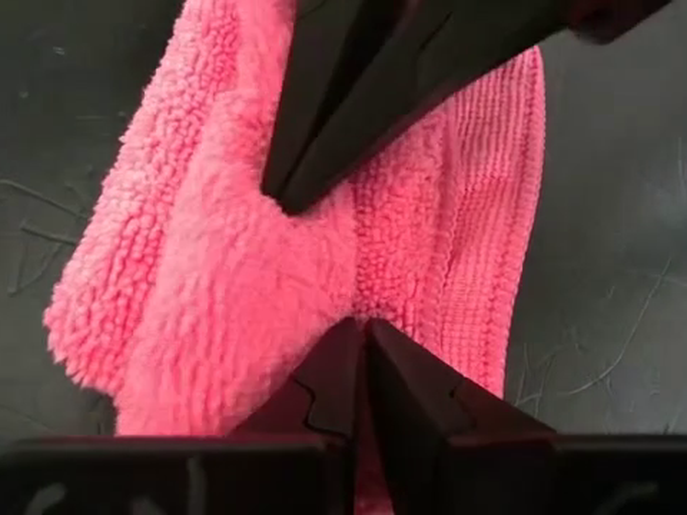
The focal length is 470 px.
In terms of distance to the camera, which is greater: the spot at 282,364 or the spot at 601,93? the spot at 601,93
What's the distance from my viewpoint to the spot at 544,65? 0.158 m
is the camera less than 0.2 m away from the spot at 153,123 yes
